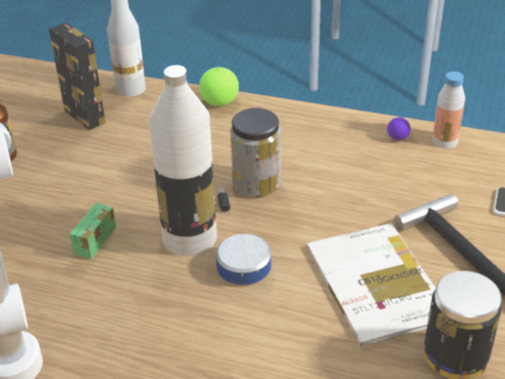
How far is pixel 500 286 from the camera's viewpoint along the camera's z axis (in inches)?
49.30

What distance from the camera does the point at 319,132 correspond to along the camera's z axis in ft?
5.23

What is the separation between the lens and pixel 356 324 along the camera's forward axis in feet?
3.98

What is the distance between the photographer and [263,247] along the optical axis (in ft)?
4.27

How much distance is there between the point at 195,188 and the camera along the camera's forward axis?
4.137ft

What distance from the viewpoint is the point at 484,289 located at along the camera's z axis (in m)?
1.10

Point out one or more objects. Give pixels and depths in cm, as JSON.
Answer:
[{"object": "plug", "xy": [223, 200], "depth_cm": 142.3}, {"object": "box", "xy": [77, 75], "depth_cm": 154.1}]

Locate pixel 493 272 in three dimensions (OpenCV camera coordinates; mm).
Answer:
(359, 123, 1267)

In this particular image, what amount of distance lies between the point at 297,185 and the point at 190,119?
0.34m

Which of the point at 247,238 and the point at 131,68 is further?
the point at 131,68

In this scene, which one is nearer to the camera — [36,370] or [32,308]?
[36,370]

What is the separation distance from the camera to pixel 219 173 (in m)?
1.50

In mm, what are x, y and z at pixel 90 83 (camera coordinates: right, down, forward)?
(-298, -195, 1560)

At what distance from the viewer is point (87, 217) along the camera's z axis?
4.431 feet

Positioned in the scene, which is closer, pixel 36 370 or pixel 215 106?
pixel 36 370

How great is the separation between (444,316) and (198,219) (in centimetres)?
40.9

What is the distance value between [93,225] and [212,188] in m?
0.20

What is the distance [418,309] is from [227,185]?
41.6 centimetres
